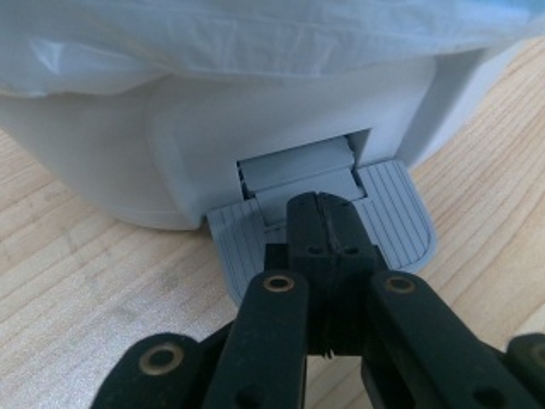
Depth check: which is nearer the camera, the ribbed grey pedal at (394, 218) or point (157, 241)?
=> The ribbed grey pedal at (394, 218)
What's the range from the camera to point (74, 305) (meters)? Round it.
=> Approx. 0.12 meters
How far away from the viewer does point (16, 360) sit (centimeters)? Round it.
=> Approx. 11 centimeters
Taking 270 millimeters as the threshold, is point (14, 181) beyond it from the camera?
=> No
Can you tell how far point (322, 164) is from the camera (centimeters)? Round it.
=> Approx. 10 centimeters
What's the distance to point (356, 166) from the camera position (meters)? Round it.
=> Approx. 0.10 meters
